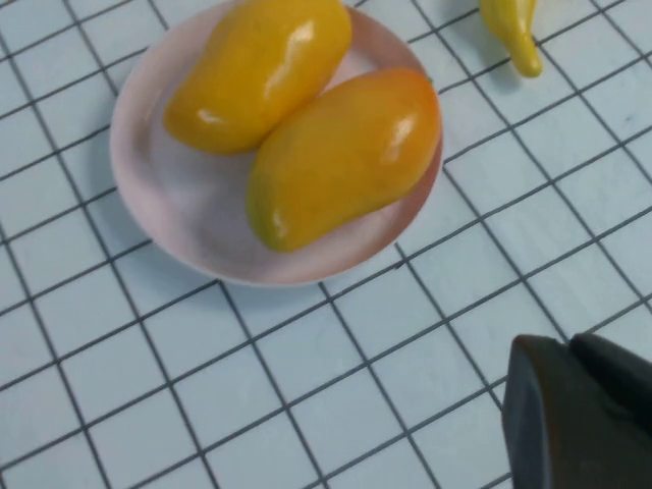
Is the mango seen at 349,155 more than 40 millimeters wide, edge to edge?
Yep.
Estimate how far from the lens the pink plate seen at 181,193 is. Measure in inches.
14.1 inches.
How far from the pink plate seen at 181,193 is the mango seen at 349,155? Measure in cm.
11.3 centimeters.
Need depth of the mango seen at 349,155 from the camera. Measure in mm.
298 millimeters.
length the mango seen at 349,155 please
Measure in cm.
11.0 centimeters.
